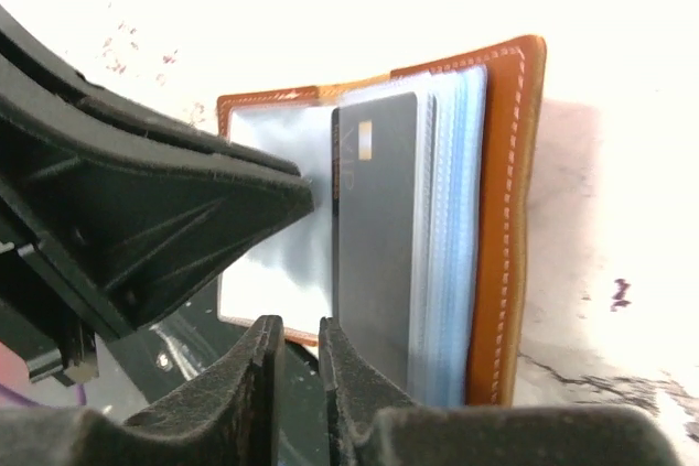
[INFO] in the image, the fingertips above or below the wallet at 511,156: below
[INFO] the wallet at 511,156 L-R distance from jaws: 2 inches right
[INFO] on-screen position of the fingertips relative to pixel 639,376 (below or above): above
